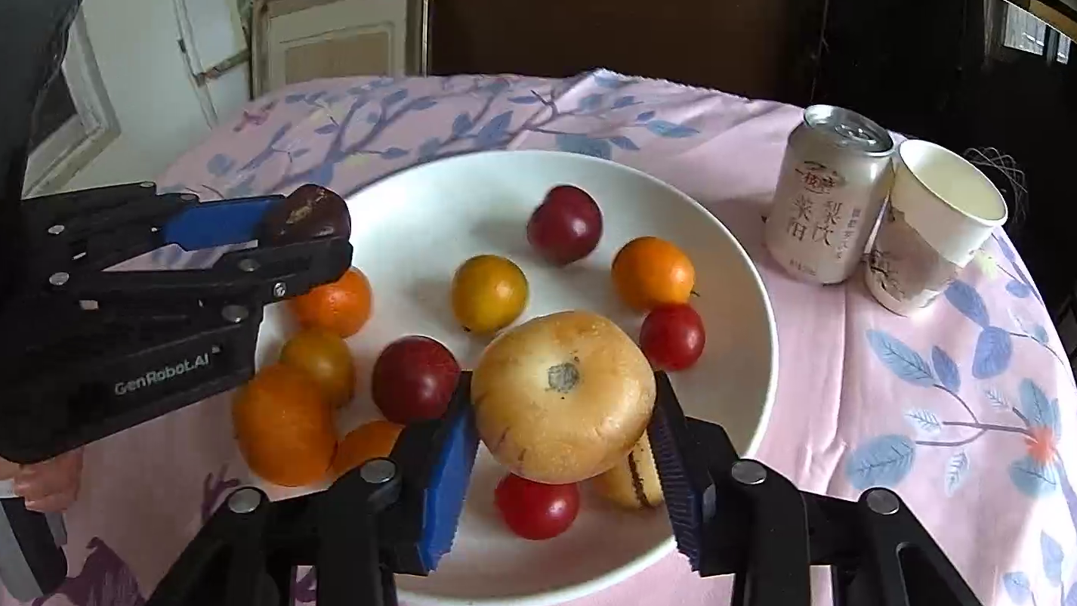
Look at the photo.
**From the viewpoint of someone looking out from the camera, is the paper cup on their left or right?**
Right.

**After mirroring the image left-to-right, is the pink patterned cloth at column 940, row 432 on the right or left side?**
Left.

**Suppose you skip the paper cup except when it is farther from the camera than the large yellow fruit at column 563, row 398. Do you skip the paper cup?**
No.

**Suppose a depth sensor's output is colored so far things are bright and near things are dark. Which of the paper cup or the large yellow fruit at column 563, row 398 shows up brighter?**
The paper cup.

**Which word wrongly describes where the paper cup is relative to the large yellow fruit at column 563, row 398, left or right?**
Left.

